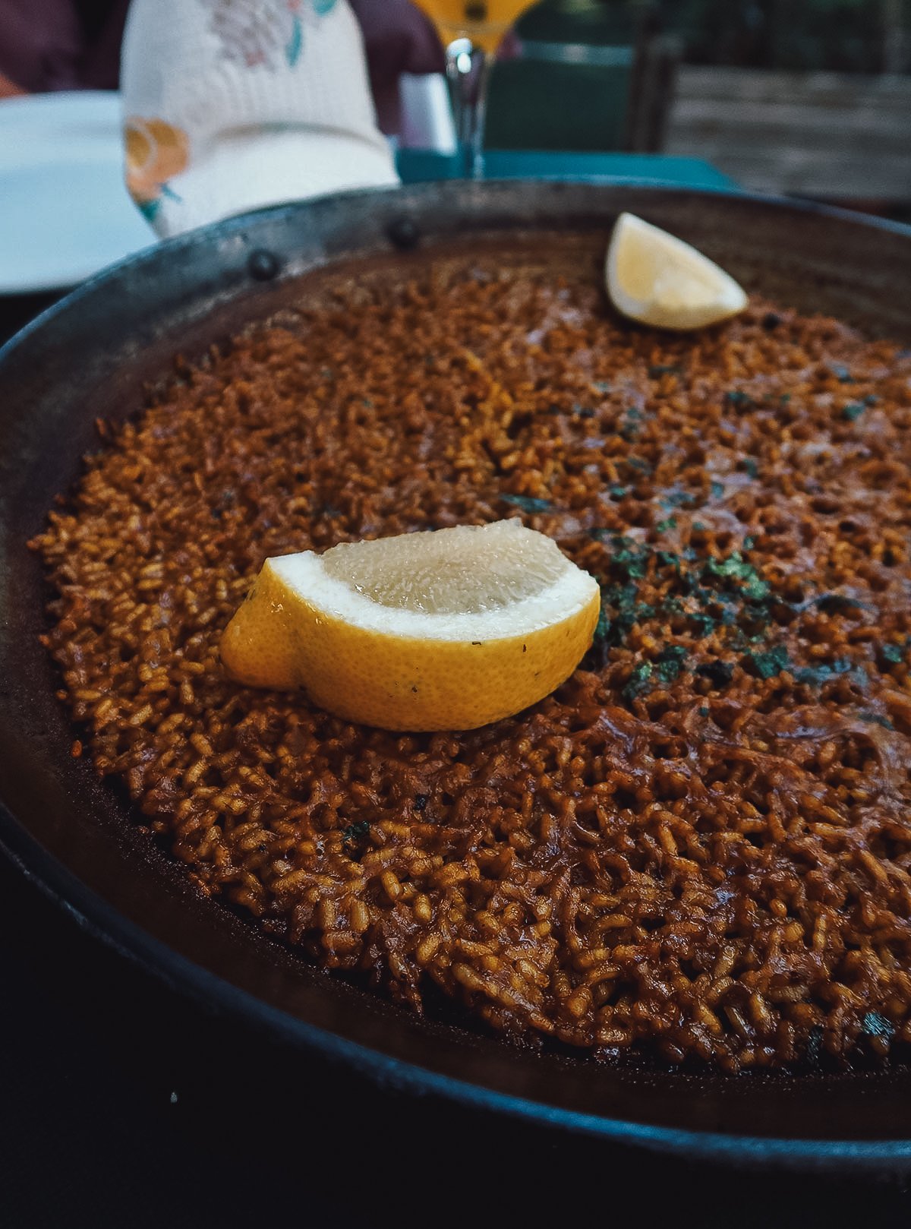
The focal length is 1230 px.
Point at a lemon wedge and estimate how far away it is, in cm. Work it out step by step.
Location: (417, 627)
Edges: (221, 642), (597, 612)
Size in pixels = √((597 - 221)² + (642 - 612)²) = 377 px
Actual size ≈ 8.2 cm
Distance = focal length · actual size / size in pixels = 1230 · 8.2 / 377 = 26.8 cm
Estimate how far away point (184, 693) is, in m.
0.28
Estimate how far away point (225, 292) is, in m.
0.36
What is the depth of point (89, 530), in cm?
30.6
